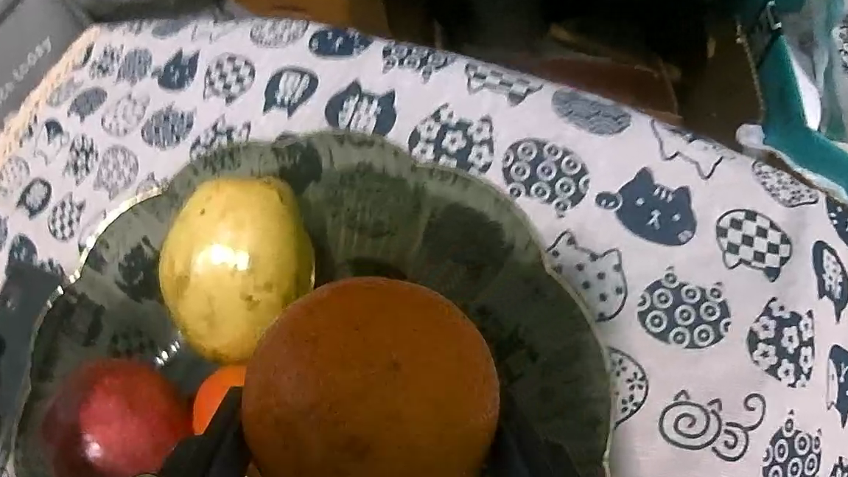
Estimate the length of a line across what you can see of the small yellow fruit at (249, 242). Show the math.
True size ~ 6.9 cm
Edge pixels: (177, 325), (292, 194)
Apparent size = sqrt((292 - 177)**2 + (325 - 194)**2) = 174 px
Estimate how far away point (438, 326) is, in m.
0.096
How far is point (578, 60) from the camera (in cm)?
52.7
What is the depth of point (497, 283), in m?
0.181
